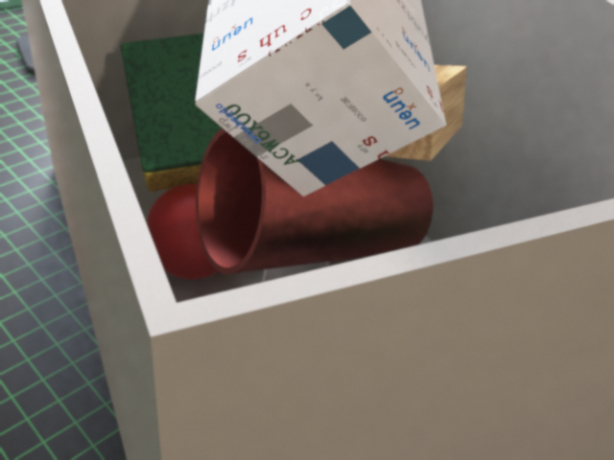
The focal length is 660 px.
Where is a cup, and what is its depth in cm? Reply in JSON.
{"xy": [301, 222], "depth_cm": 28.8}
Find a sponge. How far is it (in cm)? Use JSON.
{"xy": [168, 108], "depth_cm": 42.5}
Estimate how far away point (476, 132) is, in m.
0.43
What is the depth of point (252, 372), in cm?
16.0
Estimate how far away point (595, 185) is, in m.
0.35
